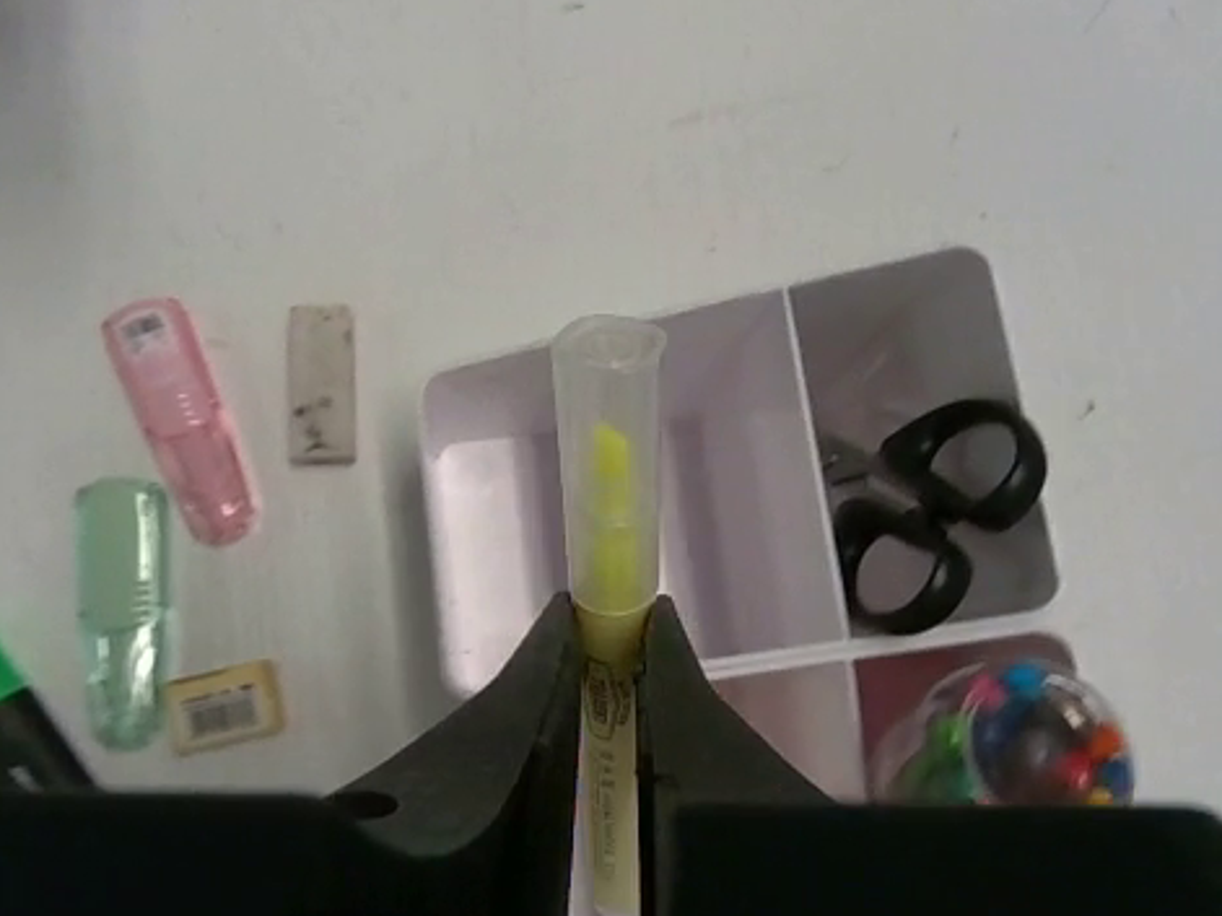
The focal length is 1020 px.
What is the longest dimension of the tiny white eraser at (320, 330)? Based on the photo, the length of the tiny white eraser at (320, 330) is estimated at 5.5 centimetres.
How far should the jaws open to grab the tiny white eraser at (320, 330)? The real width of the tiny white eraser at (320, 330) is roughly 2.2 centimetres.
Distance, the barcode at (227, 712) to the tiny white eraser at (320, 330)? The 3D distance between the barcode at (227, 712) and the tiny white eraser at (320, 330) comes to 13.0 centimetres.
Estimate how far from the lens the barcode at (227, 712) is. The camera sees the barcode at (227, 712) at a depth of 31.6 centimetres.
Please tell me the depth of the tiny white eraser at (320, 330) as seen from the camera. From where the picture was taken, the tiny white eraser at (320, 330) is about 34.7 centimetres away.
